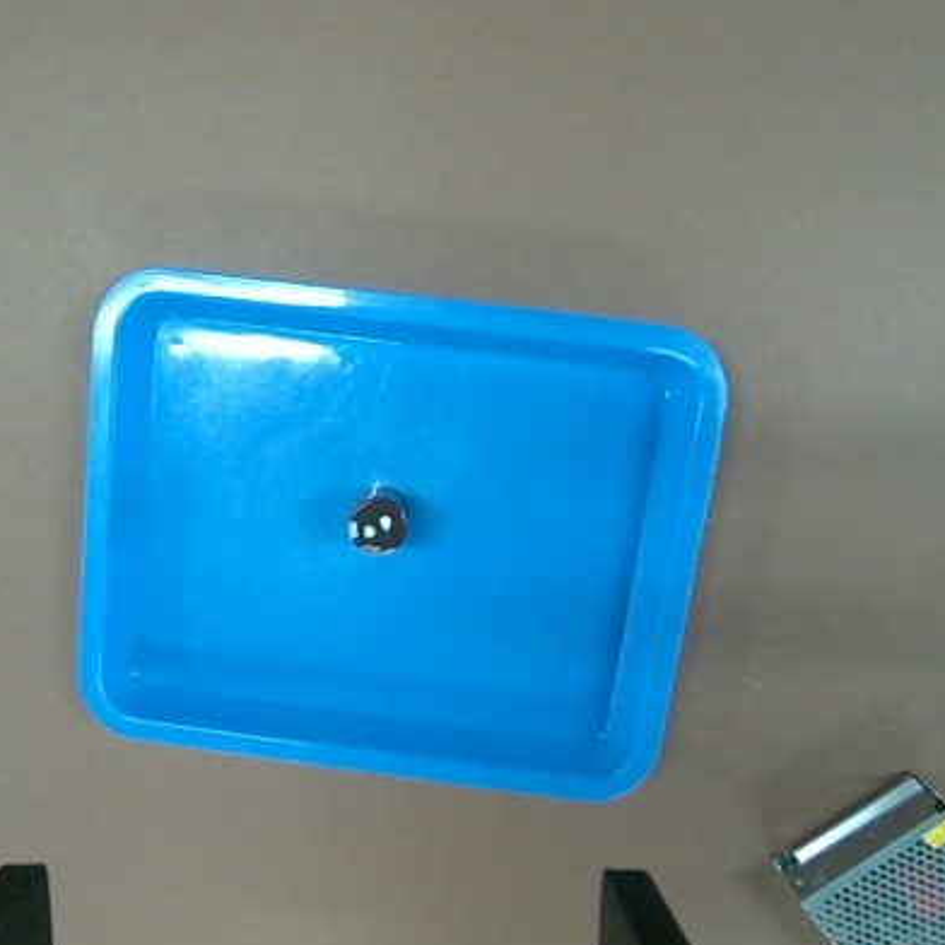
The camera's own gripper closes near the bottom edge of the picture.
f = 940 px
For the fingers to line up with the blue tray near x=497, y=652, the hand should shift 0.076 metres to the right.
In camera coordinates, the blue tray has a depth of 0.549 metres.
